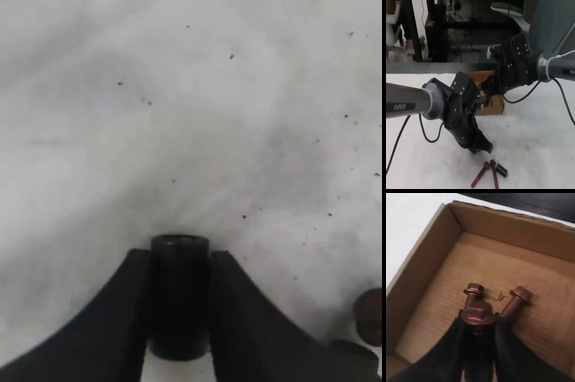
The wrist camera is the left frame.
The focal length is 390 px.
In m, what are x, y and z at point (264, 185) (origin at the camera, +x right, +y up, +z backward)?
(0.025, 0.002, -0.137)

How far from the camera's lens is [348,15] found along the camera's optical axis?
0.472 ft

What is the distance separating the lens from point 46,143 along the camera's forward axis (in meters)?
0.122

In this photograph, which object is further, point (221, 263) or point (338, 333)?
point (338, 333)

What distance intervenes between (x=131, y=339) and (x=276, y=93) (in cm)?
9.6

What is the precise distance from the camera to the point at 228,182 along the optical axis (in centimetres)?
13.4

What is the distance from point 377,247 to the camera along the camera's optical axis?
0.476 ft

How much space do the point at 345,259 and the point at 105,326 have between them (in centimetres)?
9.7

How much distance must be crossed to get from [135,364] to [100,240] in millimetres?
45

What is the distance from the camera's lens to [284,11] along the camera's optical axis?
139 mm

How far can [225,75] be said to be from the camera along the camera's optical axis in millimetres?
134

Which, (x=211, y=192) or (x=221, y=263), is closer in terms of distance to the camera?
(x=221, y=263)

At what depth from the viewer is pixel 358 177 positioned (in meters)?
0.144

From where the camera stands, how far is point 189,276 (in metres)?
0.108

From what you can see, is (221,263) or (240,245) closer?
(221,263)

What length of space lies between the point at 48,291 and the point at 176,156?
58mm

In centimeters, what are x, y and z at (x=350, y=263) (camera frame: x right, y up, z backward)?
(5.6, -2.5, -14.3)

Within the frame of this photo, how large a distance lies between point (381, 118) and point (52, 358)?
13.4 centimetres

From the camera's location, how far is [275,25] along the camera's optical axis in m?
0.138

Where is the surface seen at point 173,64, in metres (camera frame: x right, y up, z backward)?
(-0.006, 0.042, -0.130)

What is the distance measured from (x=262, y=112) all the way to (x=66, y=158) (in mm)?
68
